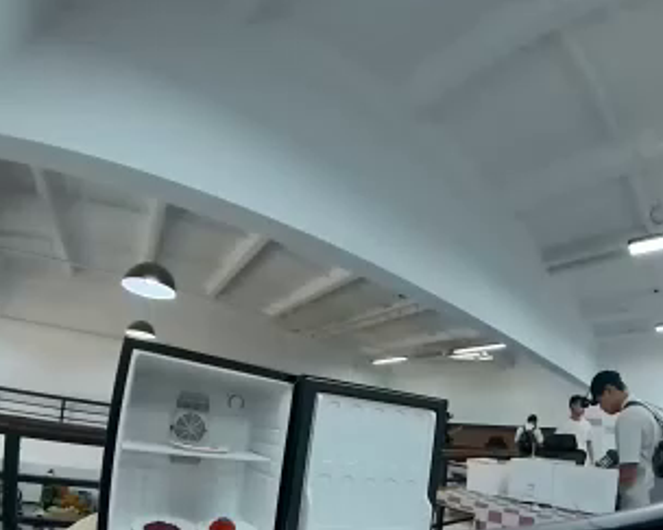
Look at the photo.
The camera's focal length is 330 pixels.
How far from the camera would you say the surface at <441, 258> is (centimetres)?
Depth: 264.9 cm.

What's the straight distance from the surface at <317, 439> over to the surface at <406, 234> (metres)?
Close to 1.993 m.

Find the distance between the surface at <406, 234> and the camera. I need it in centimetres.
Looks like 248.0 cm.

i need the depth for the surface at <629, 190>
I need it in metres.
The surface at <629, 190> sits about 2.816 m away.

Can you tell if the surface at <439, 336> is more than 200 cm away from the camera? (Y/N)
Y.

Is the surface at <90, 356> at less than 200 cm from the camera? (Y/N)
N.

